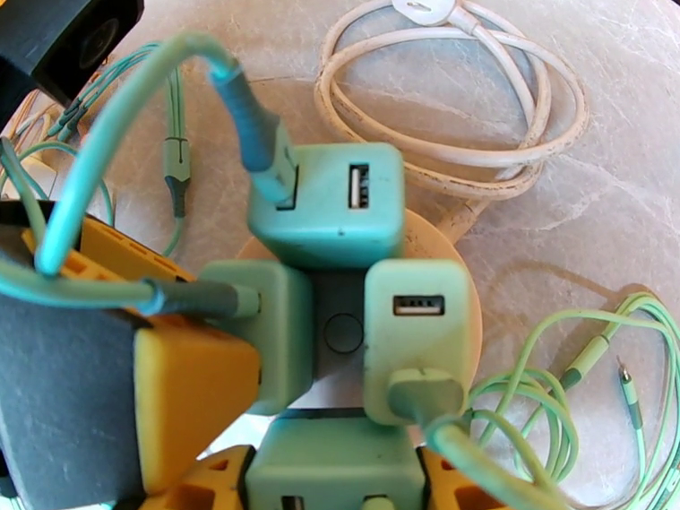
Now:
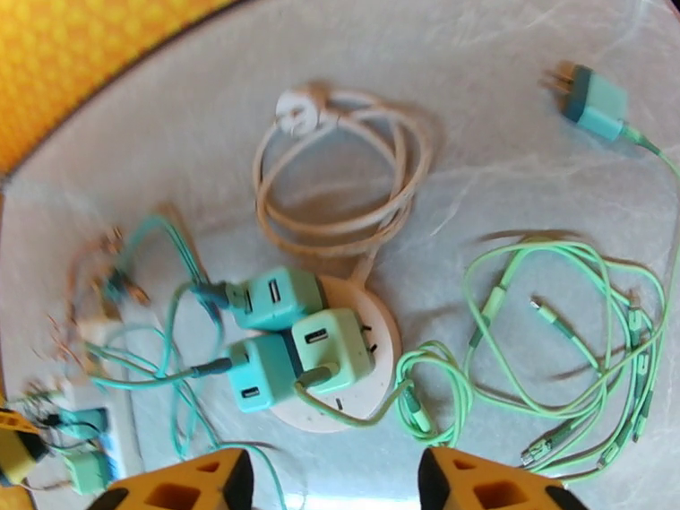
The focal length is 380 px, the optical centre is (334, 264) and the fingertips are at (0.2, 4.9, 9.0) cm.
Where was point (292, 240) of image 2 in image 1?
[365, 137]
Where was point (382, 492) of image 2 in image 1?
out of view
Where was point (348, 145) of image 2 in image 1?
[475, 63]
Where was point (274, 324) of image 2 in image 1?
[330, 251]
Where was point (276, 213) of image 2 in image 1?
[343, 97]
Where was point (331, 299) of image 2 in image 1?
[408, 250]
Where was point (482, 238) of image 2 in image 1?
[596, 264]
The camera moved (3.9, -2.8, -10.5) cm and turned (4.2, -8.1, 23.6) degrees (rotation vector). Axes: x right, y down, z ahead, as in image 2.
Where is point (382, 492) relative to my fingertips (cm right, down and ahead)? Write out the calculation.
In image 1: out of view, so can't triangulate
Depth by eye ≈ 23.3 cm
Right of the camera ≈ 3.4 cm
Down from the camera ≈ 16.4 cm
From the fingertips = (right, down, depth) - fingertips = (3.4, 16.4, 23.3) - (0.2, 4.9, 9.0) = (3.2, 11.5, 14.3) cm
Between the fingers? no
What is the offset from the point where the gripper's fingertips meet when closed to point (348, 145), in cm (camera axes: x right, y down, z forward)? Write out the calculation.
In image 1: (475, 63)
Lens distortion: too large to triangulate
Depth by eye ≈ 27.0 cm
Right of the camera ≈ 1.1 cm
Down from the camera ≈ -8.7 cm
From the fingertips = (right, down, depth) - fingertips = (1.1, -8.7, 27.0) - (0.2, 4.9, 9.0) = (0.9, -13.6, 18.0) cm
Between the fingers? no
